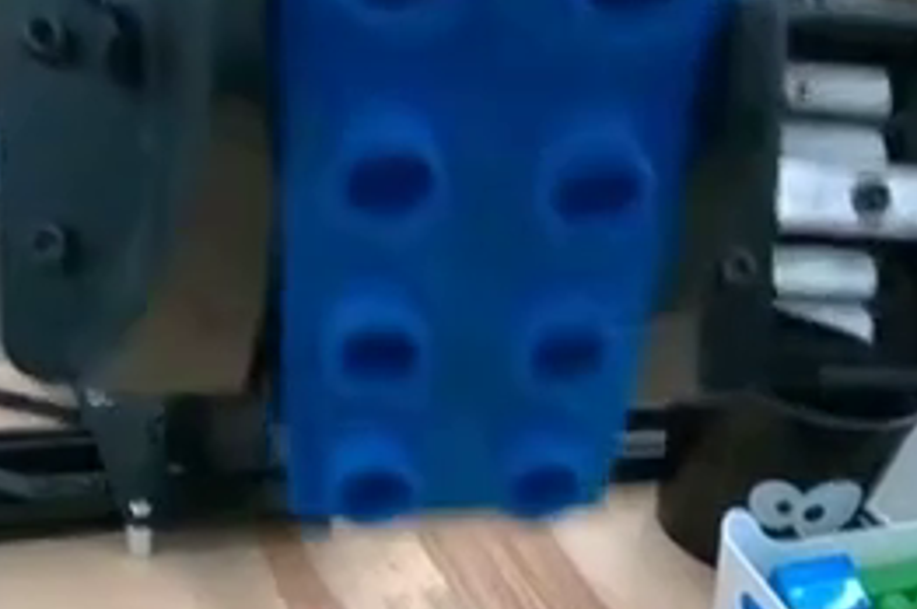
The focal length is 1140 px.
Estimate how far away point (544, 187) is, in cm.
9.4
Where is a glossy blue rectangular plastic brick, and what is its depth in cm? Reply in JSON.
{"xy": [502, 1], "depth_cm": 8.5}
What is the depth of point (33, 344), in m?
0.14
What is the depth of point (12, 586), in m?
0.52
